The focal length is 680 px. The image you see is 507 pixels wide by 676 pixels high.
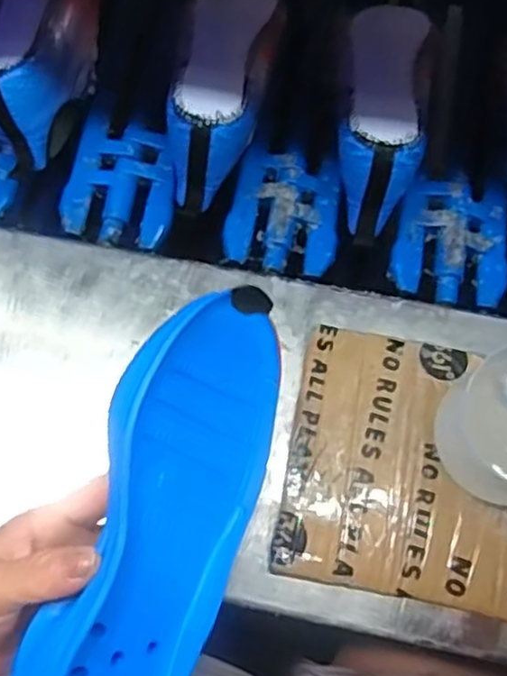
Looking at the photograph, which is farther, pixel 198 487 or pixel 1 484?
pixel 1 484

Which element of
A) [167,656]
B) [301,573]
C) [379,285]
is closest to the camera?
[167,656]

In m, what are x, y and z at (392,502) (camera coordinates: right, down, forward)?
(0.093, 0.111, 0.459)

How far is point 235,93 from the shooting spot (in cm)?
52.9

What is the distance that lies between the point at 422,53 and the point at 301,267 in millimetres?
203

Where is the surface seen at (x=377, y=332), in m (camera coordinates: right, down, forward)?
(0.091, -0.004, 0.510)

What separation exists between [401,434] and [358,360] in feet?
0.199

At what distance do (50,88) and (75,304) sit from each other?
182 millimetres

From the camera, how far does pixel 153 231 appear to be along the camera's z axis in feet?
1.910

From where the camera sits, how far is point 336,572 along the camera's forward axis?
0.442 m

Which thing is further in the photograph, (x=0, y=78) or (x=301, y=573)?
(x=0, y=78)

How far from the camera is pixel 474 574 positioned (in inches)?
17.73

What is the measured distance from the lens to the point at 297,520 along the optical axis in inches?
17.77

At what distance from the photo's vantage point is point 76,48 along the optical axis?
584mm

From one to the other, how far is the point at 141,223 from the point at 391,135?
21.5 cm

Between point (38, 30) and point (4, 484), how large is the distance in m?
0.364

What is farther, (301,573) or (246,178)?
(246,178)

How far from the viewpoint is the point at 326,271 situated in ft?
1.905

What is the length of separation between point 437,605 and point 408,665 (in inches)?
9.05

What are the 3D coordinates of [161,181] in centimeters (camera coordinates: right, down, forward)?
(-8.2, -13.8, 60.0)

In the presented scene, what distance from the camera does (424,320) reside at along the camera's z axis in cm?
51.8

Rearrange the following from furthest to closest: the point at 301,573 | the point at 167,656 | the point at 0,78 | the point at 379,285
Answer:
the point at 379,285 → the point at 0,78 → the point at 301,573 → the point at 167,656

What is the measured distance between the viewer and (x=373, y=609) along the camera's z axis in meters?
0.446
